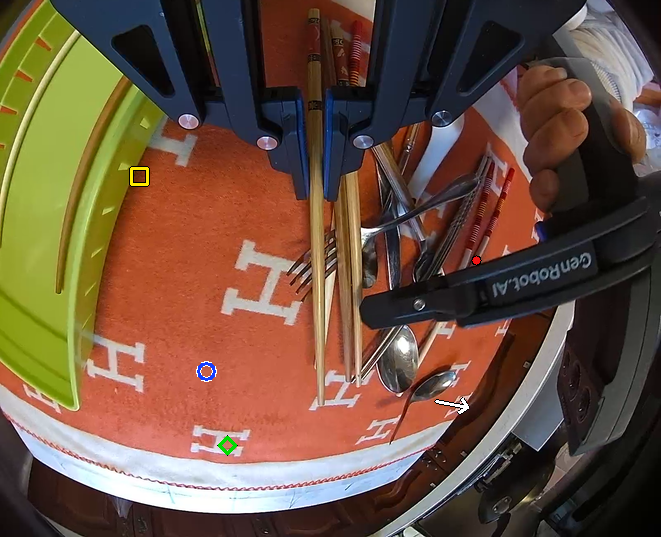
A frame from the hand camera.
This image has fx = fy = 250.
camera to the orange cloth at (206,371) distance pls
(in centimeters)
14 cm

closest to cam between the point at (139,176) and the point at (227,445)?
The point at (139,176)

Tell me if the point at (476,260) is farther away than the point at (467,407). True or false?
False

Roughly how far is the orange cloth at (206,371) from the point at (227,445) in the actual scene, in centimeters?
9 cm

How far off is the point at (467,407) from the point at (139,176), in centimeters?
62 cm

